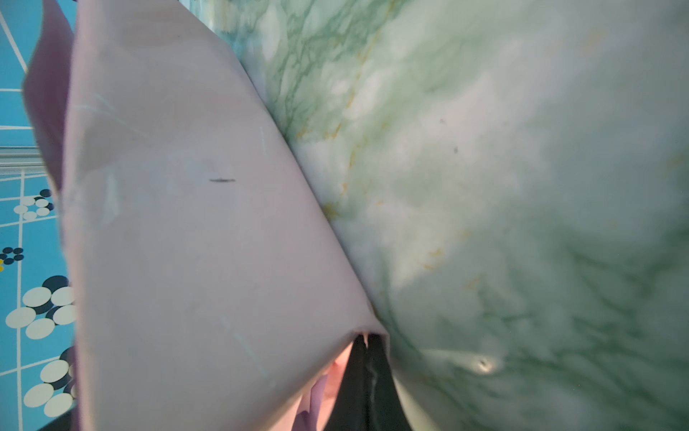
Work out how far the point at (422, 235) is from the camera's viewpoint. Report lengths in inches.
2.8 in.
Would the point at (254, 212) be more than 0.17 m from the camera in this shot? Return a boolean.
False
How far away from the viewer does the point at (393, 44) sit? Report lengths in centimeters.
It's 7.0 cm away.
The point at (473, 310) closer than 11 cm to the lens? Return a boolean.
True
